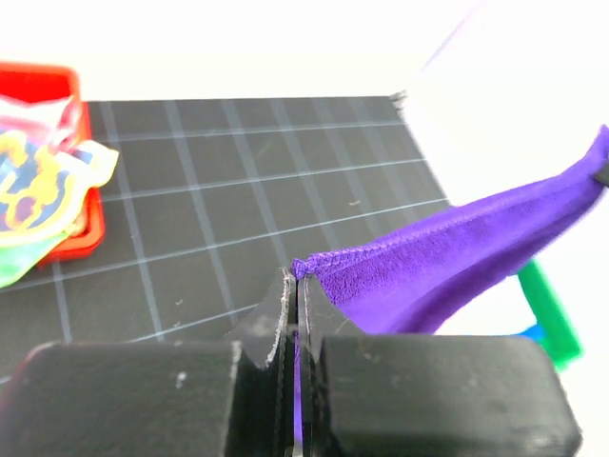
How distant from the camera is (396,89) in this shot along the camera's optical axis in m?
0.969

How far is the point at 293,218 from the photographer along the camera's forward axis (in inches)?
26.45

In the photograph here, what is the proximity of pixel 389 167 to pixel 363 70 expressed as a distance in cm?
23.0

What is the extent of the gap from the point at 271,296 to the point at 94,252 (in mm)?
499

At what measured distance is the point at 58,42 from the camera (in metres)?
0.528

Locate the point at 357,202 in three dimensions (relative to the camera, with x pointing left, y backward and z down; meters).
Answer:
(-0.103, -0.746, -0.056)

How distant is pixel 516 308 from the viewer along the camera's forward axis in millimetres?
729

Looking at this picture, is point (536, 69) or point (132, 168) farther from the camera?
point (536, 69)

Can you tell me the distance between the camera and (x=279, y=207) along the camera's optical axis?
26.42 inches

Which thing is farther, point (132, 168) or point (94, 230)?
point (132, 168)

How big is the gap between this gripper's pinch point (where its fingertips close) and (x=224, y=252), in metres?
0.462

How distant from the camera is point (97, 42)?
0.549 metres

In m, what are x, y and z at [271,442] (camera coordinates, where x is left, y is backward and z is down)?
(0.006, -0.066, 0.037)

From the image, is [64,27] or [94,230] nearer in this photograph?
[94,230]

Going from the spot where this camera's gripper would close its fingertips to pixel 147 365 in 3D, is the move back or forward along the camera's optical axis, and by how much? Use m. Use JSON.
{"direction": "back", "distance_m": 0.117}

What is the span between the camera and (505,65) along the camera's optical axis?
0.760m

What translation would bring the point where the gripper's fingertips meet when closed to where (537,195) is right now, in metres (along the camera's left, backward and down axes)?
(-0.159, -0.099, -0.042)

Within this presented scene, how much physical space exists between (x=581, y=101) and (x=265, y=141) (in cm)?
58.0

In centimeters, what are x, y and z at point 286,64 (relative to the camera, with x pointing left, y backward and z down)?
(3.7, -73.6, -32.9)

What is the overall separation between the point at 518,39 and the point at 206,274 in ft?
2.430

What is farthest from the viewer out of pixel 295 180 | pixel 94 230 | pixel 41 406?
pixel 295 180

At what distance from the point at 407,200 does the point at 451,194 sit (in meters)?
0.138

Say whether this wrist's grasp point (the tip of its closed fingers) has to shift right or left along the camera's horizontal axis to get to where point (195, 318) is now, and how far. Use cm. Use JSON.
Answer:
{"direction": "left", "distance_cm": 15.4}

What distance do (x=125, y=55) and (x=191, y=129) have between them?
151mm

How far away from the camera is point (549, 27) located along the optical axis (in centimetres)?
68.0

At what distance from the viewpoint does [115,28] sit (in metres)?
0.539

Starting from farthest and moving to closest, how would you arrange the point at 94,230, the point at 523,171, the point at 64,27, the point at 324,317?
1. the point at 523,171
2. the point at 64,27
3. the point at 94,230
4. the point at 324,317
